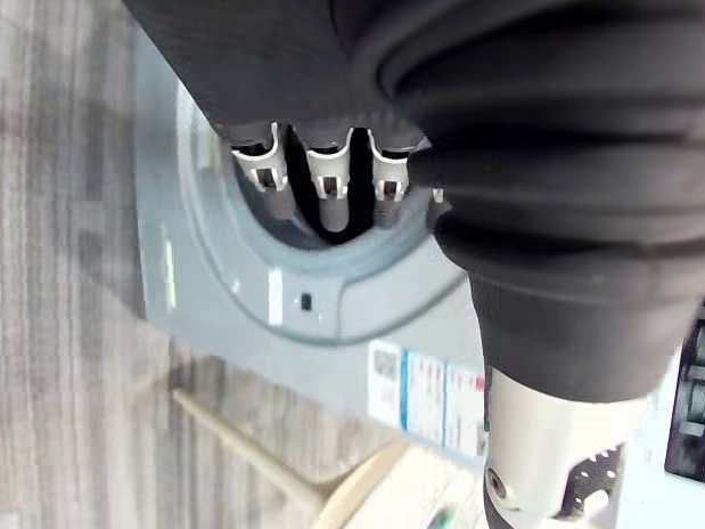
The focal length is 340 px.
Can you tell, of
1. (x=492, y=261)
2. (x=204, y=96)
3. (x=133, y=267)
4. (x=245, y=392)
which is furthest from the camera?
(x=245, y=392)

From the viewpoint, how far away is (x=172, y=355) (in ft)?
2.205

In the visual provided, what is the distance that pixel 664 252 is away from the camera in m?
0.044

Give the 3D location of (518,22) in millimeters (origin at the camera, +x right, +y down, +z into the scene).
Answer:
(22, -32, 46)

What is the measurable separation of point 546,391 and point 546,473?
0.021 m

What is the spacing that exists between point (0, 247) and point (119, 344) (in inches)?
8.49

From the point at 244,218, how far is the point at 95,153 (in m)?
0.353

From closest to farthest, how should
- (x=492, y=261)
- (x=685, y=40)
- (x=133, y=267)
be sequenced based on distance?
(x=685, y=40), (x=492, y=261), (x=133, y=267)

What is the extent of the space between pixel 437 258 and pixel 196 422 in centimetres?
70.0

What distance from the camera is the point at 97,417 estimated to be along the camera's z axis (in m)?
0.590

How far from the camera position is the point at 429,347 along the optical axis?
9.56 inches

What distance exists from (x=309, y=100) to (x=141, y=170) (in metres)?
0.616

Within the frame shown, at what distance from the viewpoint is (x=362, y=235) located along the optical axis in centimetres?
28.1

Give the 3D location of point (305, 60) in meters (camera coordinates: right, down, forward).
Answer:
(-0.010, -0.042, 0.074)

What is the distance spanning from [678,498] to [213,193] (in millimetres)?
486

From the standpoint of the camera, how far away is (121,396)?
61.4 centimetres

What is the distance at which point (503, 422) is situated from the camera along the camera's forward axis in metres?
0.069

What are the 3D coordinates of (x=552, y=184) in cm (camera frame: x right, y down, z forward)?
(2.8, -1.1, 4.7)

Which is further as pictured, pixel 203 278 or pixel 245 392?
pixel 245 392

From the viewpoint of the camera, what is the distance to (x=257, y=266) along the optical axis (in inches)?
15.16

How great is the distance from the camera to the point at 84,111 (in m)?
0.554

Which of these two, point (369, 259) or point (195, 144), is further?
point (195, 144)

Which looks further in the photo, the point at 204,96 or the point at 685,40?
the point at 204,96
